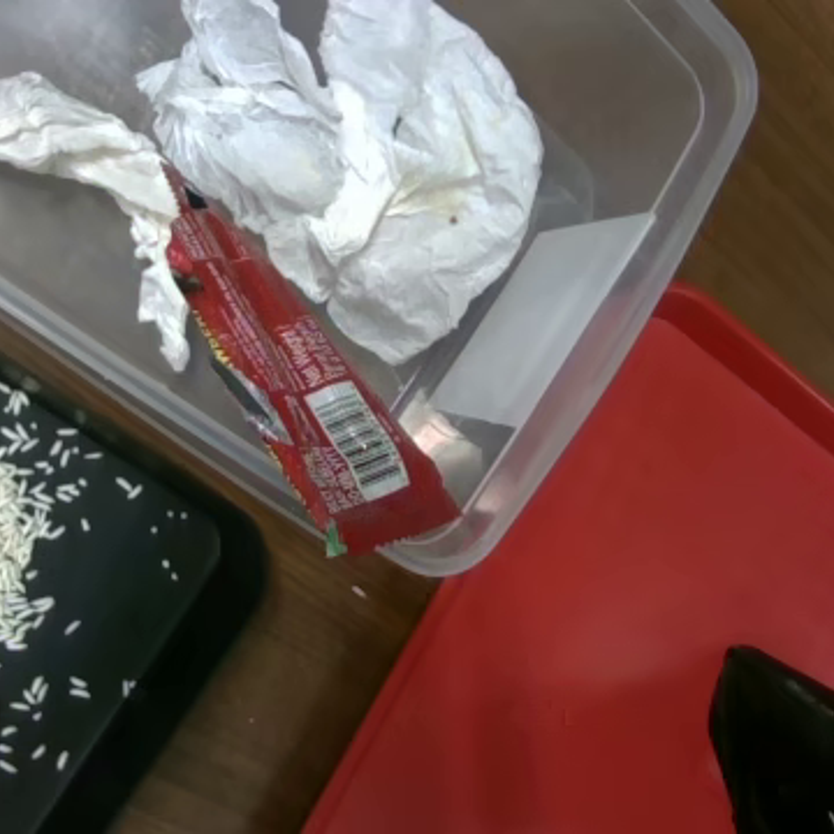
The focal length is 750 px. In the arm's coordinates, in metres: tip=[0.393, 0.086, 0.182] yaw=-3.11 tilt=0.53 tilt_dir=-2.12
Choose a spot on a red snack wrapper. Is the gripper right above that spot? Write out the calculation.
Red snack wrapper: pixel (360, 473)
Where the gripper would land: (190, 498)
Error right in the image ~ 0.032 m
Error up in the image ~ 0.018 m
Image right, in the arm's axes = (cos(yaw), sin(yaw)) = (cos(-3.11), sin(-3.11)) = (-1.000, -0.032)
Image up, in the arm's axes = (-sin(yaw), cos(yaw)) = (0.032, -1.000)
Move = error right * image right + error up * image up = 0.032 * (-1.000, -0.032) + 0.018 * (0.032, -1.000) = (-0.031, -0.019) m
Goal = tip + move = (0.393, 0.086) + (-0.031, -0.019) = (0.362, 0.067) m
Distance to move = sqrt((-0.031)**2 + (-0.019)**2) = 0.036 m
Lined up (within 0.02 m)? 0.036 >= 0.02, so no
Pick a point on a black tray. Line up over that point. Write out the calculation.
Black tray: pixel (154, 575)
Where the gripper would land: (190, 498)
Error right in the image ~ -0.014 m
Error up in the image ~ -0.028 m
Image right, in the arm's axes = (cos(yaw), sin(yaw)) = (cos(-3.11), sin(-3.11)) = (-1.000, -0.032)
Image up, in the arm's axes = (-sin(yaw), cos(yaw)) = (0.032, -1.000)
Move = error right * image right + error up * image up = -0.014 * (-1.000, -0.032) + (-0.028) * (0.032, -1.000) = (0.013, 0.028) m
Goal = tip + move = (0.393, 0.086) + (0.013, 0.028) = (0.406, 0.114) m
Distance to move = sqrt(0.013**2 + 0.028**2) = 0.031 m
Lined up before moving (within 0.02 m)? 0.031 >= 0.02, so no
